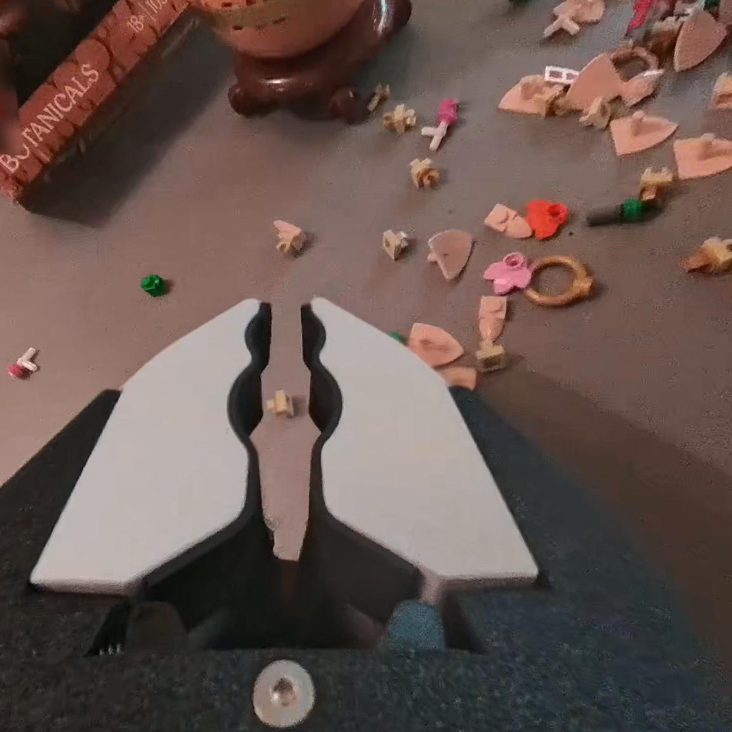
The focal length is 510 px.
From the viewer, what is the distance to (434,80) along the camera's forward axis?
8.95 inches

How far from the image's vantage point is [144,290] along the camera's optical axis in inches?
8.78

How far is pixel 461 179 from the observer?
204 millimetres

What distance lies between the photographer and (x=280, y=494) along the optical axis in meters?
0.173

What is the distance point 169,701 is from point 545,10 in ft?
0.899

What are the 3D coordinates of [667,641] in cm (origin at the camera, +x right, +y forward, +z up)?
(3.2, 6.5, -3.0)

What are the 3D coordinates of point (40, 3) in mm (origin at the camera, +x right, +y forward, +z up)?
(-151, 205, 169)

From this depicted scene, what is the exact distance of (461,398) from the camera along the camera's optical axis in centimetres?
9.7

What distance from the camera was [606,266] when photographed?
178mm

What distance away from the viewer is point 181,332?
209 mm

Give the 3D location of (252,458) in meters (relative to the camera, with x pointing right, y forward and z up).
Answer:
(-0.019, 0.079, -0.014)

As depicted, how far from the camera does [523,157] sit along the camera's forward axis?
0.660ft

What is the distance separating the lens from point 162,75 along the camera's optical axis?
0.936 feet
